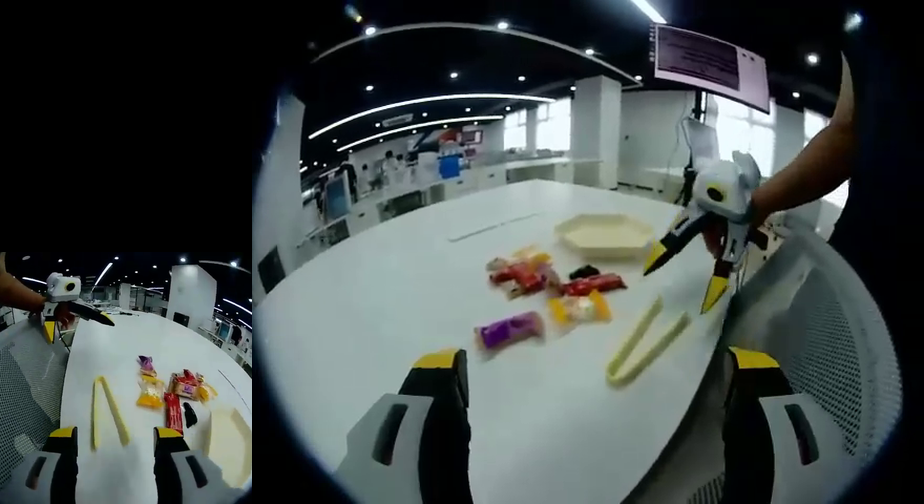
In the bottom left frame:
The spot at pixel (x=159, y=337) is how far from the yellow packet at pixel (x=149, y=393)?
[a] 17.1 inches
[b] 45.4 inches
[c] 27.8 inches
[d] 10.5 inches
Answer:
[a]
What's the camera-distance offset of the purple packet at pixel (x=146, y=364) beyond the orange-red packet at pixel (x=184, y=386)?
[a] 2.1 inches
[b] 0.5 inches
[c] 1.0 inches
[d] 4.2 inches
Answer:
[a]
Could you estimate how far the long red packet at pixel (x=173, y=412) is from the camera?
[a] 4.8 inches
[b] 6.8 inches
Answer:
[b]
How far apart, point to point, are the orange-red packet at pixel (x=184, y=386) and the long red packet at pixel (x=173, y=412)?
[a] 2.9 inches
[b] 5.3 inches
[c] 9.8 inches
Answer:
[a]
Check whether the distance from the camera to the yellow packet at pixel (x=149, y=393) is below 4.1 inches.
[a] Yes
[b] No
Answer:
[b]
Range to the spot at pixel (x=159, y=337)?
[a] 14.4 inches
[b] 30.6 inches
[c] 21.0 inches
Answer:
[c]
